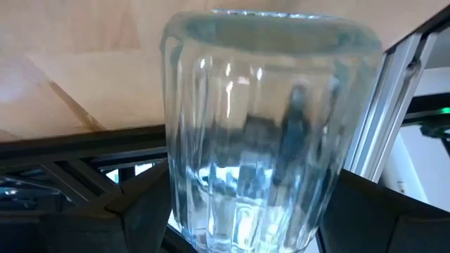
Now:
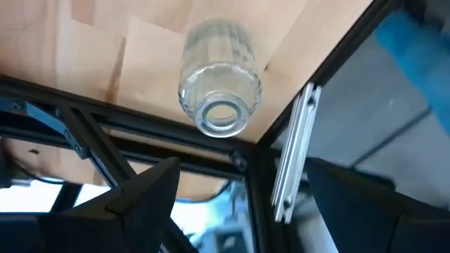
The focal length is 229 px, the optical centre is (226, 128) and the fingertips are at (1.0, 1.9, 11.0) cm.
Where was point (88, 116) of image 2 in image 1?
[78, 163]
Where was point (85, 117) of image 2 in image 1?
[73, 166]
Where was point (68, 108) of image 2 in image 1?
[51, 164]
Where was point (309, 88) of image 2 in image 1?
[411, 44]
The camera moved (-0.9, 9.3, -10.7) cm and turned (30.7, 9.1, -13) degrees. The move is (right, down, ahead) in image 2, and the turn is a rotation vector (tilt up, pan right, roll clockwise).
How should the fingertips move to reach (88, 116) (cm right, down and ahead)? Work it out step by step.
Match in image 1: (78, 163)
Lens distortion: small
Corrected for the turn = (78, 163) rotated by (-30.7, -9.1, 13) degrees = (-50, 273)
Disparity in y = 273 - 116 = 157 px
Pixels from centre = 273 - 128 = 145 px
Depth = (focal length * move down - pixels from centre * move ahead) / disparity = (229 * 9.3 - 145 * (-10.7)) / 157 = (2129.7 - (-1551.5)) / 157 = 3681.2 / 157 = 23.4 cm
Right of the camera = (x - centre x) * depth / focal length = (88 - 226) * 23.4 / 229 = -14.1 cm
Down from the camera = (y - centre y) * depth / focal length = (116 - 128) * 23.4 / 229 = -1.2 cm
From the fingertips = (right, down, depth) - fingertips = (-14.1, -1.2, 23.4) - (1.0, 1.9, 11.0) = (-15.1, -3.1, 12.4) cm
If I closed now, would that point be between the fingertips? no
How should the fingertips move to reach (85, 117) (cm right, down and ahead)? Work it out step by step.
Match in image 1: (73, 166)
Lens distortion: small
Corrected for the turn = (73, 166) rotated by (-30.7, -9.1, 13) degrees = (-61, 277)
Disparity in y = 277 - 117 = 160 px
Pixels from centre = 277 - 128 = 149 px
Depth = (focal length * move down - pixels from centre * move ahead) / disparity = (229 * 9.3 - 149 * (-10.7)) / 160 = (2129.7 - (-1594.3)) / 160 = 3724 / 160 = 23.3 cm
Right of the camera: about -14.6 cm
Down from the camera: about -1.1 cm
From the fingertips = (right, down, depth) - fingertips = (-14.6, -1.1, 23.3) - (1.0, 1.9, 11.0) = (-15.6, -3.0, 12.3) cm
If I closed now, would that point be between the fingertips? no
